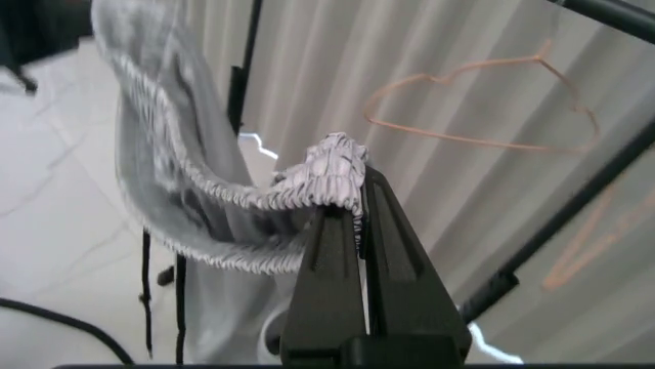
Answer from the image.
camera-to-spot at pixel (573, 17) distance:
0.87 meters
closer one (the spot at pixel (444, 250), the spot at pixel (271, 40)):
the spot at pixel (444, 250)
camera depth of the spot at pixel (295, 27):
1.45 meters
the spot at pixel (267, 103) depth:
1.74 meters
